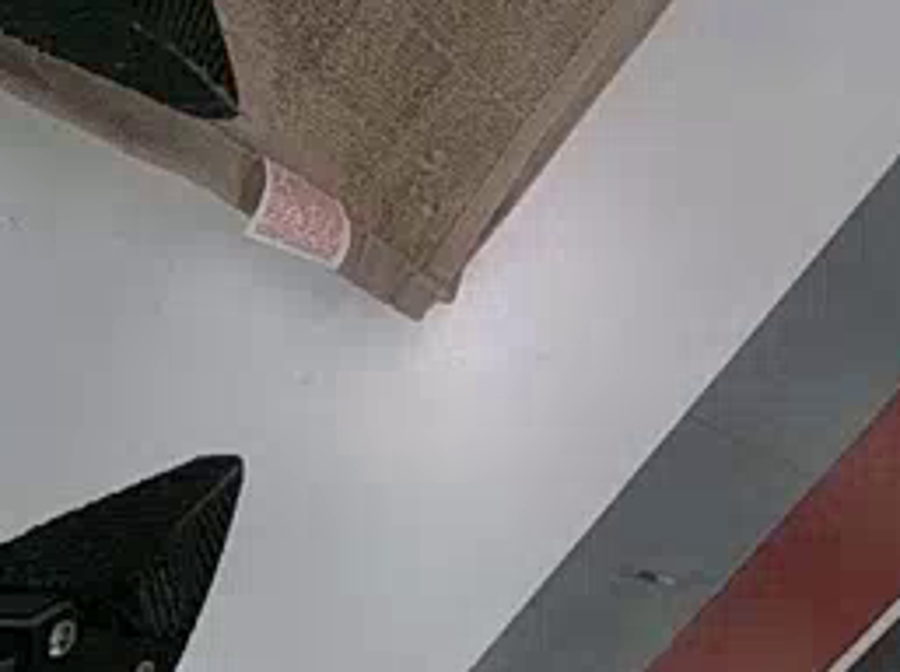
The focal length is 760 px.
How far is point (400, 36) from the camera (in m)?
0.216
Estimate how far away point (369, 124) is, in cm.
22.3
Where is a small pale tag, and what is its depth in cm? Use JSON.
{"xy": [302, 218], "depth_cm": 20.2}
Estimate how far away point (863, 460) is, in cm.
193.4
